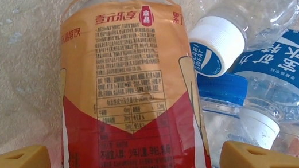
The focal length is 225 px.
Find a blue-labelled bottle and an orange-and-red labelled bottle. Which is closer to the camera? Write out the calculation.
Blue-labelled bottle: pixel (285, 69), depth: about 15.2 cm
Orange-and-red labelled bottle: pixel (133, 95), depth: about 7.5 cm
Comparison: 7.5 < 15.2
Closer: orange-and-red labelled bottle
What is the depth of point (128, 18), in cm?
8.1
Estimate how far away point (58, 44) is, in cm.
11.3
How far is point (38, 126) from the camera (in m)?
0.110
